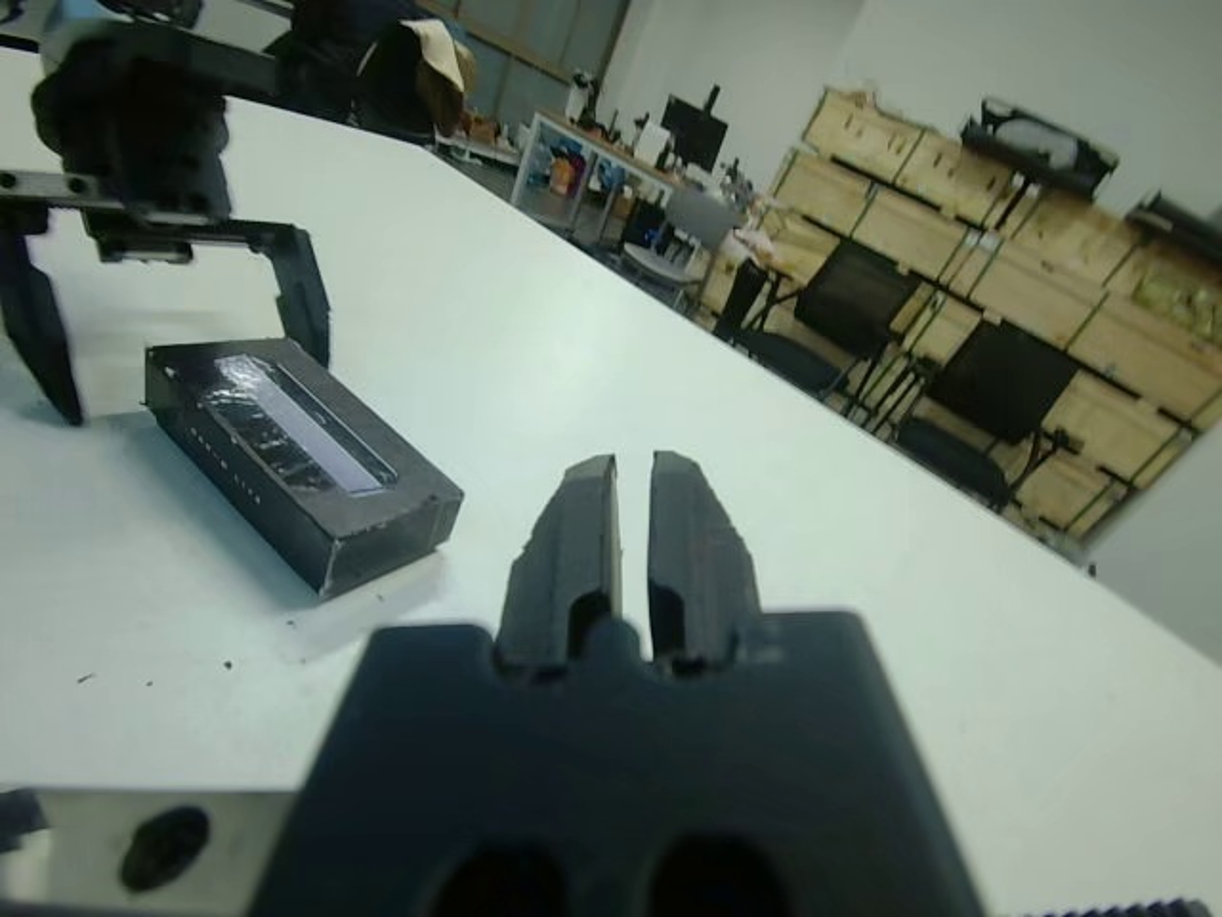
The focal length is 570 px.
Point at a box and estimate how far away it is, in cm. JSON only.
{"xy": [350, 505], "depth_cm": 18.6}
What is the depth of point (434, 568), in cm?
21.8
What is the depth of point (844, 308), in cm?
240.1
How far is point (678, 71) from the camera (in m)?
3.71
